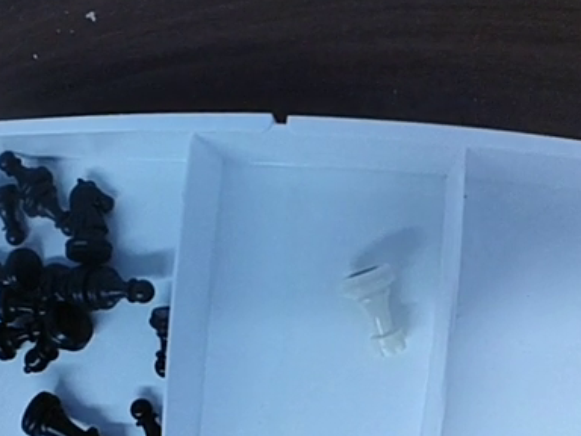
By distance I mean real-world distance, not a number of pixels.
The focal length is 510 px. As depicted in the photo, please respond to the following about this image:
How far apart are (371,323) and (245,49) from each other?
0.11 meters

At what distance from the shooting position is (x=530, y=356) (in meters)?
0.16

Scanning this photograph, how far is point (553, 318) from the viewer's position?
15.7 cm

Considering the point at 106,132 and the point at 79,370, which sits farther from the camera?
the point at 79,370

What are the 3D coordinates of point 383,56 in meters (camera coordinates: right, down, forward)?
(0.034, -0.060, 0.183)

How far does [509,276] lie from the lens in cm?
16.2

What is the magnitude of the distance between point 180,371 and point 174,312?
0.069 ft

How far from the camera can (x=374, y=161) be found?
0.16 metres

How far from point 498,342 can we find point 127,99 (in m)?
0.17

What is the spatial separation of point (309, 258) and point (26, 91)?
149 millimetres

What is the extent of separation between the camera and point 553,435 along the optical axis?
151 millimetres

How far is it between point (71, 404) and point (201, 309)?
0.07 m

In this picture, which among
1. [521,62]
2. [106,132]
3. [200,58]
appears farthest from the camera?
[200,58]

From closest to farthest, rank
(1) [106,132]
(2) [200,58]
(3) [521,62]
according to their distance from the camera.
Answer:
(1) [106,132], (3) [521,62], (2) [200,58]

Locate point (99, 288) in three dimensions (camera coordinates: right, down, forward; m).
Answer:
(-0.067, 0.024, 0.170)

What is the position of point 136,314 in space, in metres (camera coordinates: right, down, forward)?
(-0.056, 0.034, 0.178)

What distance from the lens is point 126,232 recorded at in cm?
18.4

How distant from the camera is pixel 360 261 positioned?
17.1 cm

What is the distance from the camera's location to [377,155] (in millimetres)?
154

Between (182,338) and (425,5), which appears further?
(425,5)

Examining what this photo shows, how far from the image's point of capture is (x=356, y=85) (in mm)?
183

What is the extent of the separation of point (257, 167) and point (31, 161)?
95mm

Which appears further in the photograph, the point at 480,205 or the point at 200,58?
the point at 200,58
